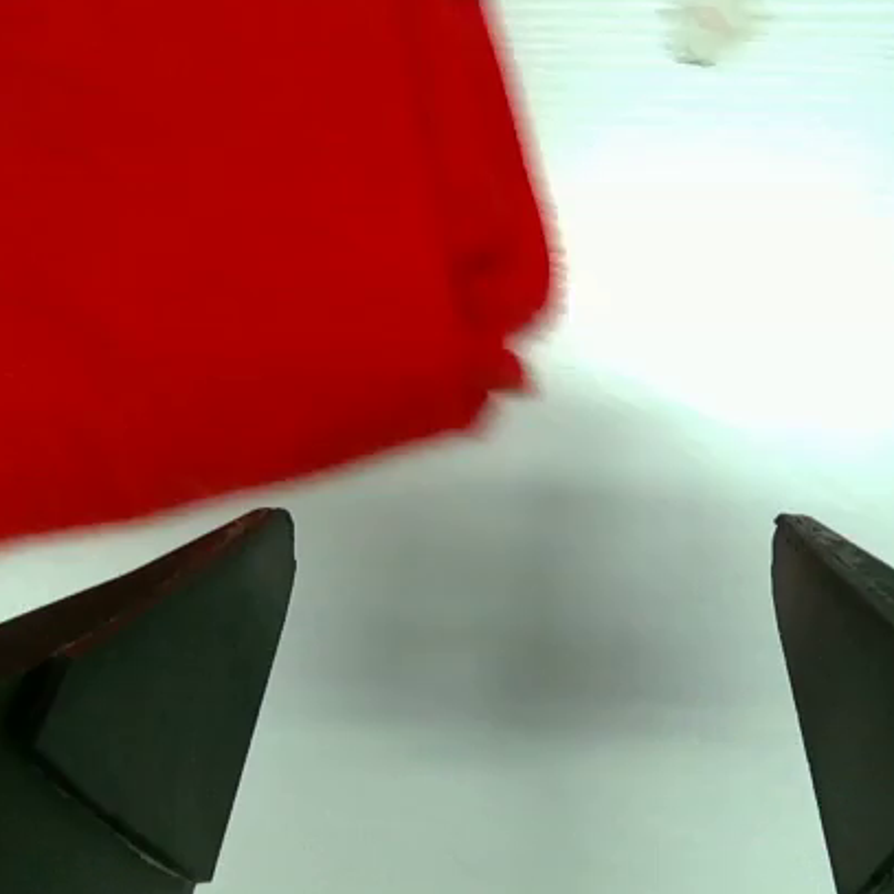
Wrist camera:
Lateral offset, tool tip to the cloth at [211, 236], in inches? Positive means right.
-3.9

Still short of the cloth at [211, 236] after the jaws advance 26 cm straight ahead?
No

